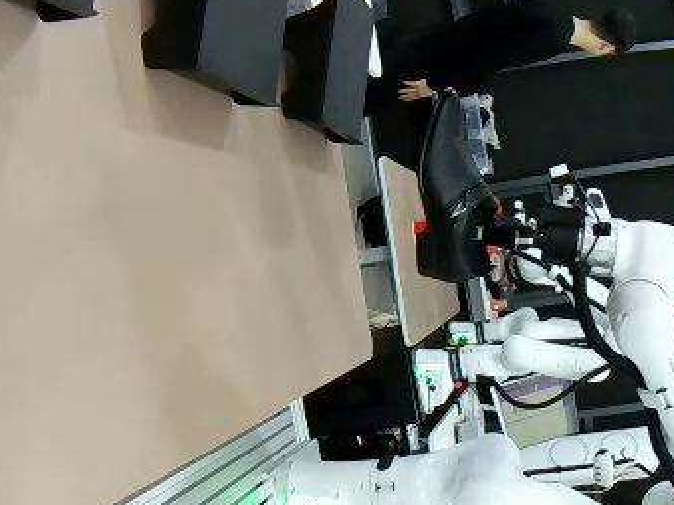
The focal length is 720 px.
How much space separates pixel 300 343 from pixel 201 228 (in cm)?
29.2

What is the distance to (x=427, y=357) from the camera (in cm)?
227.0

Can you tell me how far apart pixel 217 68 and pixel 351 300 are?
0.639 m

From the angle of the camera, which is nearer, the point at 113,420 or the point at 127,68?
the point at 113,420

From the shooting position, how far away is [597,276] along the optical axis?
3.252ft

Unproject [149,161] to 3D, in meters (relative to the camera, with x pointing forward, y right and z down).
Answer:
(0.701, -0.188, -0.092)

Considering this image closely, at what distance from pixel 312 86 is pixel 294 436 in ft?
1.957

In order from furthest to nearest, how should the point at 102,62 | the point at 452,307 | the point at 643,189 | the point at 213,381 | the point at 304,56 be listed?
the point at 643,189
the point at 452,307
the point at 304,56
the point at 213,381
the point at 102,62

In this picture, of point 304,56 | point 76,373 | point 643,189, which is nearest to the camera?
point 76,373

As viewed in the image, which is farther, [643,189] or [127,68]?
[643,189]

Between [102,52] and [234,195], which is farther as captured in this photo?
[234,195]

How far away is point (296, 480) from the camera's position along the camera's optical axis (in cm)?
114.4

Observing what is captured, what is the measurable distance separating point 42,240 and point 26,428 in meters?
0.143

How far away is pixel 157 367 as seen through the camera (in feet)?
2.137

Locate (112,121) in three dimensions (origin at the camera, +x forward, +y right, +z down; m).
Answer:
(0.643, -0.210, -0.123)

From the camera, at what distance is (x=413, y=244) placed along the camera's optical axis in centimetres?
241.3

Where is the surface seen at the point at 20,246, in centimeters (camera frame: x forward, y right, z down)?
(50.0, -23.5, -0.9)

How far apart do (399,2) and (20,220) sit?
208.94 inches

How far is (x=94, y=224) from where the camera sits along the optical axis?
0.597 meters

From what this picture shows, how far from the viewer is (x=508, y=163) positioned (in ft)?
16.562

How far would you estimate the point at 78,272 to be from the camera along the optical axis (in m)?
0.565

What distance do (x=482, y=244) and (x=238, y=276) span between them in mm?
367

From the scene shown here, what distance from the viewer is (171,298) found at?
69.8 centimetres
